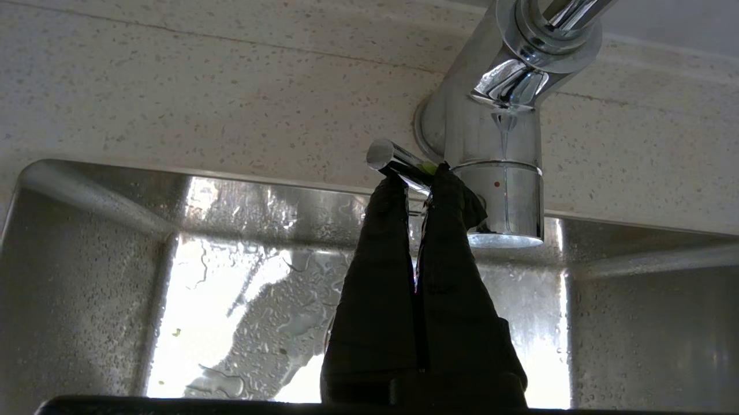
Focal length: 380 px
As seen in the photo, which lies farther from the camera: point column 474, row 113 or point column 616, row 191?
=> point column 616, row 191
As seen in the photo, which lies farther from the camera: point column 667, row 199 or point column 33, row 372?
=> point column 667, row 199
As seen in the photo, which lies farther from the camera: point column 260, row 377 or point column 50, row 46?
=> point column 260, row 377
